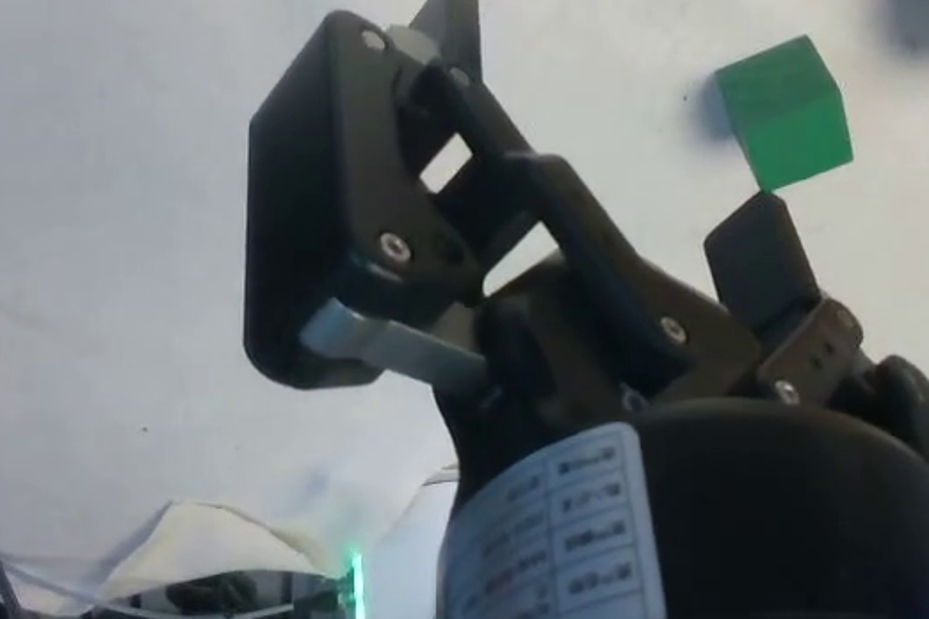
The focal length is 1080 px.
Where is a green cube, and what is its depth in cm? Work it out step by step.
Location: (782, 98)
Endpoints: (764, 53), (812, 175)
Size in the image = sqrt((812 - 764)**2 + (175 - 53)**2) = 131 px
Physical size ~ 6.8 cm
Distance from the camera = focal length * physical size / size in the image = 1080 * 6.8 / 131 = 56.1 cm
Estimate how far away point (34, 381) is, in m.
0.685
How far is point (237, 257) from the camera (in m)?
0.628
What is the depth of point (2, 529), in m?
0.792
